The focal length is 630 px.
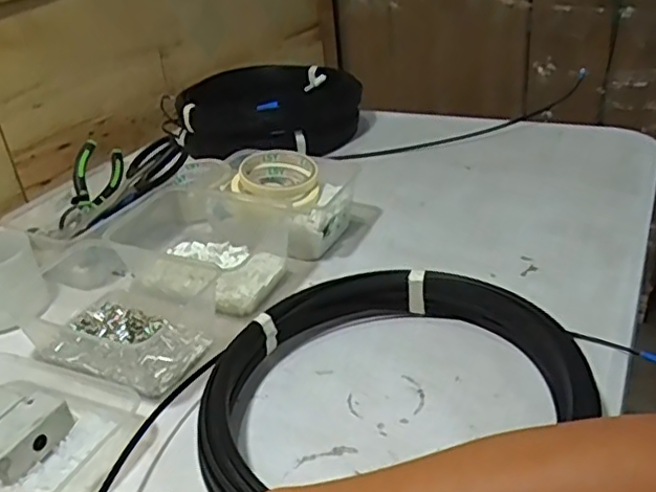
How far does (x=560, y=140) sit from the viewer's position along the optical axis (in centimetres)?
89.1

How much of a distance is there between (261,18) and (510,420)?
1184 mm

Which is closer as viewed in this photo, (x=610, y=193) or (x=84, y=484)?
(x=84, y=484)

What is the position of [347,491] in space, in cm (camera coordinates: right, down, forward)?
(1.0, 12.4, 31.9)

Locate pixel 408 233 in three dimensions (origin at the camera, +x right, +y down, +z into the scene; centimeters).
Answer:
(9.0, -1.4, 70.8)

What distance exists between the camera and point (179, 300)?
0.634 m

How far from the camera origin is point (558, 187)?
75.8 centimetres

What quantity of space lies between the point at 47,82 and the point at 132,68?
0.604ft

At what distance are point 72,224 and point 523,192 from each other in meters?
0.534

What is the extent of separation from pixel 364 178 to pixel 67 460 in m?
0.476

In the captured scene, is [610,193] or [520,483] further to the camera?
[610,193]

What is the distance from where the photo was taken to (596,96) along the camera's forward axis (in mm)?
1480

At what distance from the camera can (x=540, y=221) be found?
705mm

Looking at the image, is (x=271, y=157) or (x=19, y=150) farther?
(x=19, y=150)

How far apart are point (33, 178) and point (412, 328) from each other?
702 millimetres

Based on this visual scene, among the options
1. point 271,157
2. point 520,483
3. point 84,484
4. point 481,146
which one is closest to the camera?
point 520,483

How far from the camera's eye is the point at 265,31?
1.452 metres

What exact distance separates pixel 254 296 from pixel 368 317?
0.113m

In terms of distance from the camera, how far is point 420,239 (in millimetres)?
699

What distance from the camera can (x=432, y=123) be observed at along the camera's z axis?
1017mm

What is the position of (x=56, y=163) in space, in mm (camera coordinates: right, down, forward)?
(-435, -132, 1011)

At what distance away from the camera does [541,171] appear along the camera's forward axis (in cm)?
82.1

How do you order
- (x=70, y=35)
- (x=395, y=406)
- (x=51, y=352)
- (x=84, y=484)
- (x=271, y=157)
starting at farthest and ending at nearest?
(x=70, y=35) → (x=271, y=157) → (x=51, y=352) → (x=395, y=406) → (x=84, y=484)
